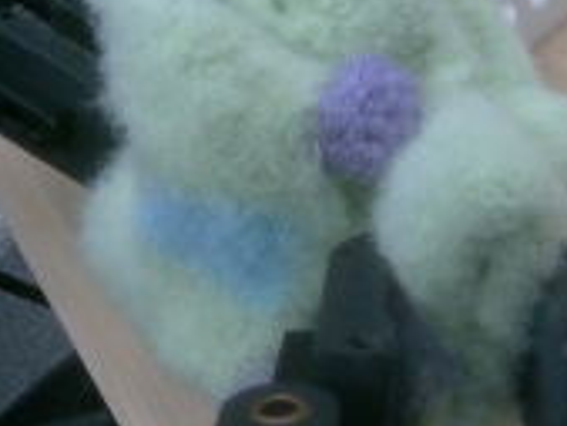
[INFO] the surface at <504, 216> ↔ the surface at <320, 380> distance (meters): 0.027
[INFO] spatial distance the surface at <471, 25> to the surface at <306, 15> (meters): 0.029
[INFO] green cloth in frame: True.
